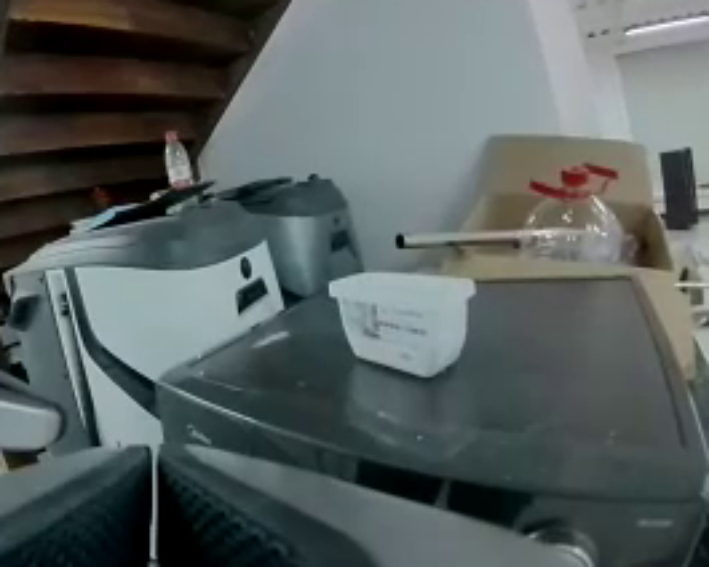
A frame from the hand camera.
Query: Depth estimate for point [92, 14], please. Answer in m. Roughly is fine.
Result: 1.0 m
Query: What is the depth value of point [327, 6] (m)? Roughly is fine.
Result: 1.6 m
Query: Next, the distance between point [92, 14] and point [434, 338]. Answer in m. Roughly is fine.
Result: 1.4 m
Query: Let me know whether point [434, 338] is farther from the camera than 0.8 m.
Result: no
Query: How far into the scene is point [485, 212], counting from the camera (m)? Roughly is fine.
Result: 1.4 m
